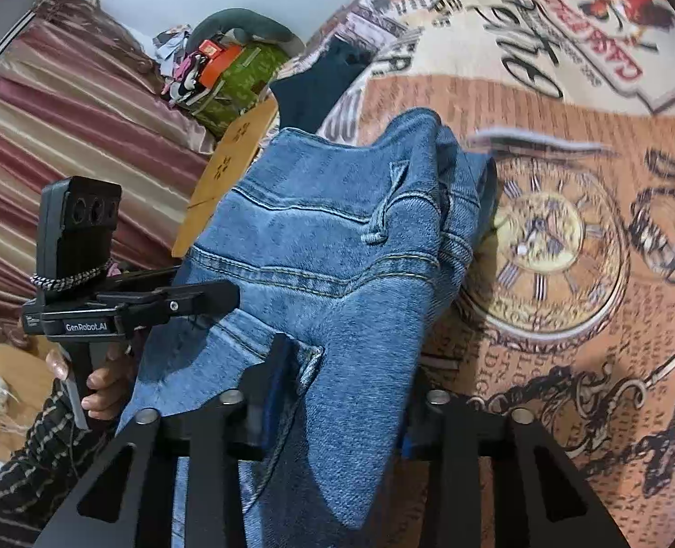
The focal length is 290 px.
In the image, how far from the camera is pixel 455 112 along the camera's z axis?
18.9 cm

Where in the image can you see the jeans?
[339, 243]

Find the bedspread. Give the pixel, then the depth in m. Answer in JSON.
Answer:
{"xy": [548, 243], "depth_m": 0.129}

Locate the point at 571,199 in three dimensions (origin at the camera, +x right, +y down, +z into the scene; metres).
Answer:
(0.145, -0.046, 0.130)

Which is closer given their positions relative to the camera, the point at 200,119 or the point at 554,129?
the point at 554,129

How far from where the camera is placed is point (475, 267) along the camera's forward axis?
0.15 metres

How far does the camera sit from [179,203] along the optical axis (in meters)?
1.49

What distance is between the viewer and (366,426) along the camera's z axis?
7.7 centimetres

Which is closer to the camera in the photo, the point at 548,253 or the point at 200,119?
the point at 548,253

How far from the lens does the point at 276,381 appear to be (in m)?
0.09

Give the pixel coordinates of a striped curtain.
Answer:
[60,150]

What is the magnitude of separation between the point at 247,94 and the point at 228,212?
143.1 centimetres

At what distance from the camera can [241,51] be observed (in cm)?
114.5

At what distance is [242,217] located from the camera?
18.4 cm

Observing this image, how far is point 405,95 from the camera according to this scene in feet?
0.69

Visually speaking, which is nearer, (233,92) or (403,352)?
(403,352)

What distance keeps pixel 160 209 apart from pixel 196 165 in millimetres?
349

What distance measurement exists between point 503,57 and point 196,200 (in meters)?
0.83

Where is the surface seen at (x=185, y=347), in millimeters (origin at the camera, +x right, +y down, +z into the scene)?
(-94, 46, 158)

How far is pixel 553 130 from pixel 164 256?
177.1 cm
